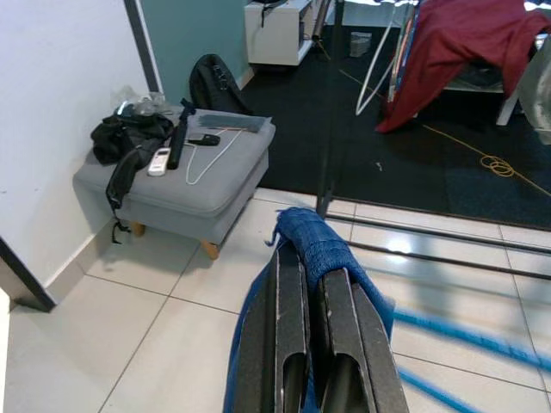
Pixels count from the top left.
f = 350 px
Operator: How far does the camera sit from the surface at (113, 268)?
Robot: 1147 mm
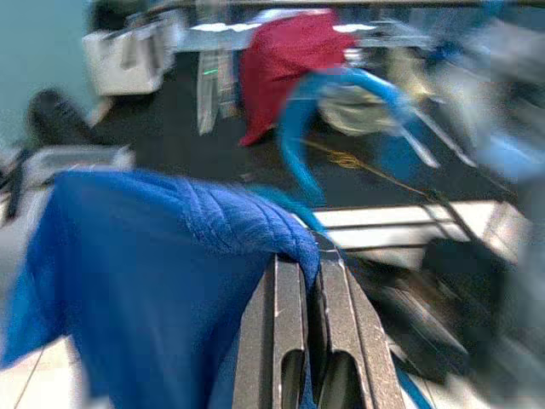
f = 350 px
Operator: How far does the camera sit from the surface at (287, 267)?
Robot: 84 mm
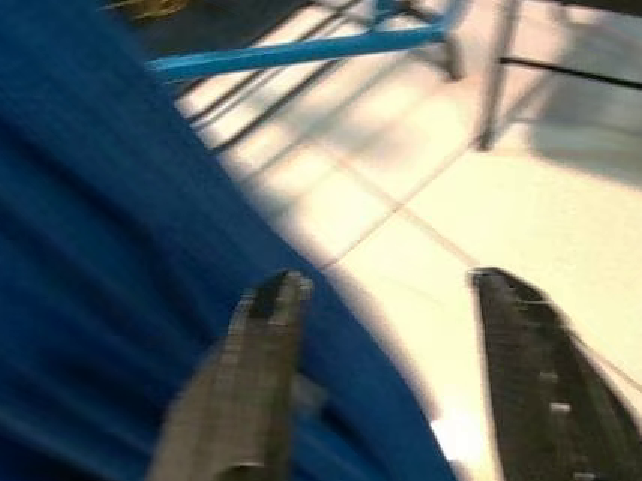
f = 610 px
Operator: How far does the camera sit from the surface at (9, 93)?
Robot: 93 mm
